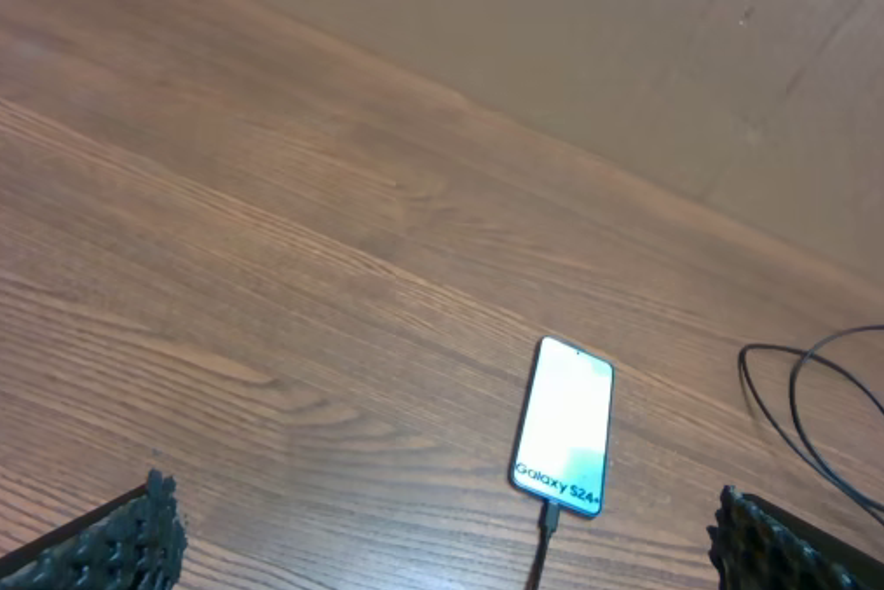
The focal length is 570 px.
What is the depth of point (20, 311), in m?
0.386
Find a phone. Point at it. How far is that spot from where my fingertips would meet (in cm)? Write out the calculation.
Where the fingertips would meet: at (447, 515), depth ≈ 9.5 cm
Phone: at (558, 470), depth ≈ 44.1 cm
Forward = object depth − fingertip depth = 44.1 − 9.5 = 34.6 cm
Right of the fingertips ≈ 8.3 cm
Down from the fingertips ≈ 8.7 cm
Distance = √(forward² + right² + down²) = √(34.6² + 8.3² + 8.7²) = 36.6 cm
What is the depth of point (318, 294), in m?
0.483
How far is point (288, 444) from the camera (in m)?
0.391
